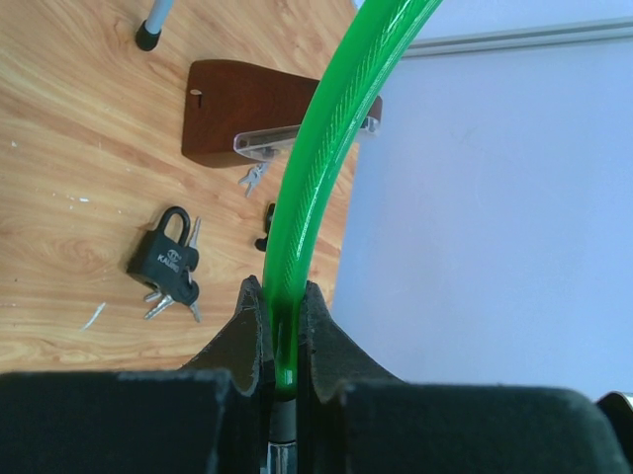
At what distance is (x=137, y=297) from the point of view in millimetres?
419

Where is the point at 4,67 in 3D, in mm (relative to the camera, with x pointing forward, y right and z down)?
(289, -222, -121)

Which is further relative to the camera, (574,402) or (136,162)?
(136,162)

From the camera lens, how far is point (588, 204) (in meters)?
0.77

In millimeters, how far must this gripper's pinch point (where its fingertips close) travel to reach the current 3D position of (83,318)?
297

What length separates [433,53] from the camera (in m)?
0.94

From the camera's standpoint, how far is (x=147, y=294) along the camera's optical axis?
1.415 ft

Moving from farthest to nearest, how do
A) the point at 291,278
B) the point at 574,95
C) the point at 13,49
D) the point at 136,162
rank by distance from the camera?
the point at 574,95, the point at 136,162, the point at 13,49, the point at 291,278

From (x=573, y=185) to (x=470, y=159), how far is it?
185mm

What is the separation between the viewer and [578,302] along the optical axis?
752 mm

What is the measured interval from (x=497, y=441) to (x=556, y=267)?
849mm

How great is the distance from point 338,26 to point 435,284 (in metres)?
0.52

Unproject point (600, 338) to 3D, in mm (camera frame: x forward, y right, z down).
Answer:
(730, 469, 168)

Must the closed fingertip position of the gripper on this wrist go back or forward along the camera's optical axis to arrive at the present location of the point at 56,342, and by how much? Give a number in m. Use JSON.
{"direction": "forward", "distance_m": 0.197}

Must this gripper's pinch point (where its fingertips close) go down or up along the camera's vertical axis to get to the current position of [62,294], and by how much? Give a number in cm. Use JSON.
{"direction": "down", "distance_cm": 3.0}

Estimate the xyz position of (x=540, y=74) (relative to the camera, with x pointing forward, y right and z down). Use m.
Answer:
(0.849, 0.430, -0.314)

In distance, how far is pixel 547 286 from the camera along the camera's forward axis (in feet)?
2.55

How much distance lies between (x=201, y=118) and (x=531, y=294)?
2.133 feet

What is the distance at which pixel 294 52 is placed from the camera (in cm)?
63.8

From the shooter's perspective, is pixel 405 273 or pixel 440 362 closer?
pixel 440 362

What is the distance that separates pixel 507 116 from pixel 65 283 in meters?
0.83

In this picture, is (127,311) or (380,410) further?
(127,311)

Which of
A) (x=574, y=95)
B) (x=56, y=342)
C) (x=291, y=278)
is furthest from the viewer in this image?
(x=574, y=95)

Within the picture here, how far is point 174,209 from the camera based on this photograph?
1.427 ft

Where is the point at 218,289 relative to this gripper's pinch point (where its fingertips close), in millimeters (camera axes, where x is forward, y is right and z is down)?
(384, -114, 48)

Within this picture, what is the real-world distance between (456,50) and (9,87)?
0.86 metres

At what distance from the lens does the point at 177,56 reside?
0.43 metres
